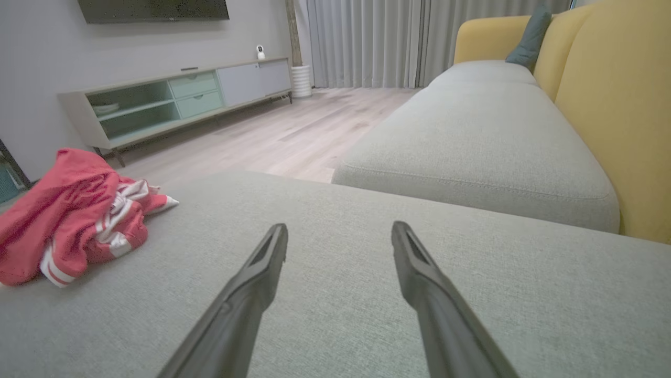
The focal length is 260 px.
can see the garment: yes
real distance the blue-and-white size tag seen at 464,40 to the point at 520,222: no blue-and-white size tag visible
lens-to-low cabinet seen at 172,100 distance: 192 cm
